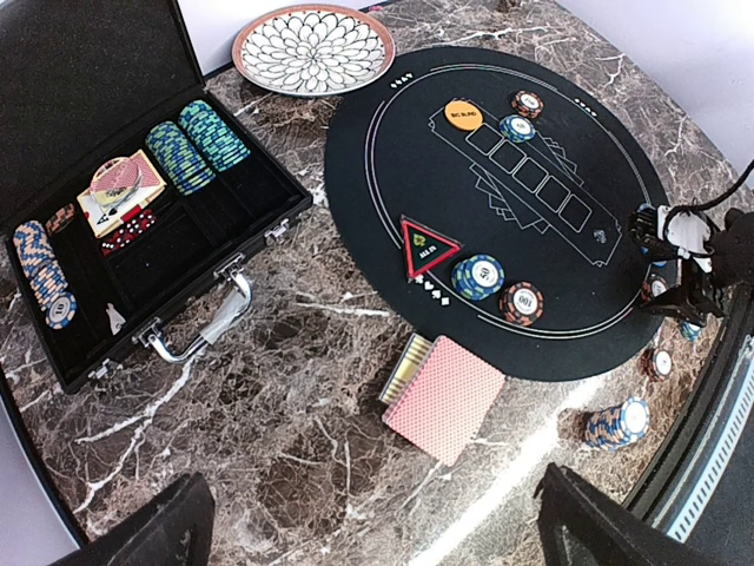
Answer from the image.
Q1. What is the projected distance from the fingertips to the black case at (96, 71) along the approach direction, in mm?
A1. 303 mm

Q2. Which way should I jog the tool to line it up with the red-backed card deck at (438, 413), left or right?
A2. Right

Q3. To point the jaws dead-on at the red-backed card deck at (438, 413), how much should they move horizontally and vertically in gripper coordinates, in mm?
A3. Right 54 mm / down 132 mm

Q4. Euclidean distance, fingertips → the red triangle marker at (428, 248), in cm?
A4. 31.9 cm

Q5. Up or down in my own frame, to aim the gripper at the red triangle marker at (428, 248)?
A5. Down

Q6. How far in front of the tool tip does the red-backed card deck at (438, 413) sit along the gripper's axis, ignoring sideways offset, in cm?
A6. 17.8 cm

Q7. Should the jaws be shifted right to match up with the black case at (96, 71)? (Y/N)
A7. N

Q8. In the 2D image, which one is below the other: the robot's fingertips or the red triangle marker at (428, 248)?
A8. The robot's fingertips

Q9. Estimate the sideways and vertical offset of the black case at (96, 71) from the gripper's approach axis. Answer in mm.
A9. Left 279 mm / up 160 mm

